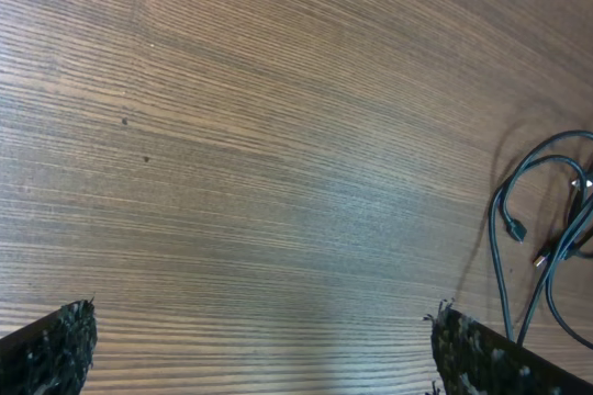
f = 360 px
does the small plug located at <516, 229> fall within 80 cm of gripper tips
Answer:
Yes
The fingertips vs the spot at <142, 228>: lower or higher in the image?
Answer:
Lower
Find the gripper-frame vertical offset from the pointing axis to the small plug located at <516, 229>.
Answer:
11.4 cm down
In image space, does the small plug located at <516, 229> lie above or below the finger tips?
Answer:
Above
